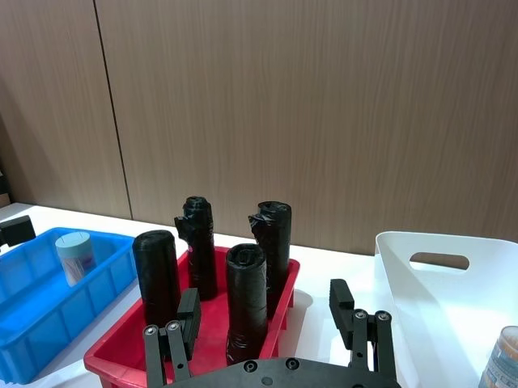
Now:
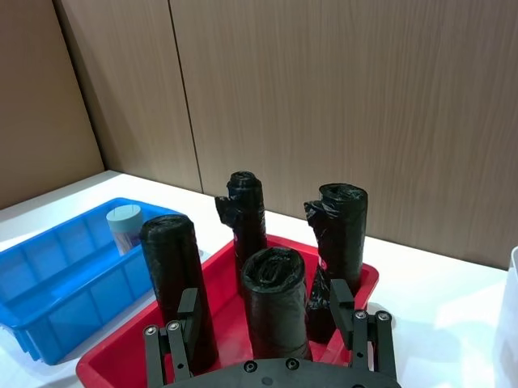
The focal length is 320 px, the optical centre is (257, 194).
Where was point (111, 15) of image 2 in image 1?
[33, 51]
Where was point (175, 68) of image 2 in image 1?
[106, 105]
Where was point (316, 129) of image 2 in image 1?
[240, 161]
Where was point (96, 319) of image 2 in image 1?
[64, 337]
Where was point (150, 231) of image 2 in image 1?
[142, 242]
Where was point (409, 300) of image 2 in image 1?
[319, 283]
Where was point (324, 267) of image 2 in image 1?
hidden
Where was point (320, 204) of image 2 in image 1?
[260, 216]
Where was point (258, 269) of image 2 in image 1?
[235, 257]
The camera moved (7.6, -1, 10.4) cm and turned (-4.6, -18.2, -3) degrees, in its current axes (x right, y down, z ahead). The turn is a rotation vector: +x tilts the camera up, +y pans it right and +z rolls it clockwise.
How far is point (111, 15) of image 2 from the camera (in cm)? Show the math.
In image 1: (33, 51)
Lens distortion: small
Without the rotation = (33, 51) rotated by (4.6, 18.2, 3) degrees = (162, 35)
Shift in x = 162 - 111 = 51 px
Pixels from centre = 162 - 257 = -95 px
Depth = (focal length * move right - pixels from centre * move ahead) / shift = (320 * 7.6 - (-95) * 10.4) / 51 = (2432 - (-988)) / 51 = 3420 / 51 = 67.1 cm
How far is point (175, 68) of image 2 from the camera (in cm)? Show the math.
In image 1: (106, 105)
Lens distortion: small
Without the rotation = (106, 105) rotated by (4.6, 18.2, 3) degrees = (220, 81)
Shift in x = 220 - 175 = 45 px
Pixels from centre = 220 - 257 = -37 px
Depth = (focal length * move right - pixels from centre * move ahead) / shift = (320 * 7.6 - (-37) * 10.4) / 45 = (2432 - (-384.8)) / 45 = 2816.8 / 45 = 62.6 cm
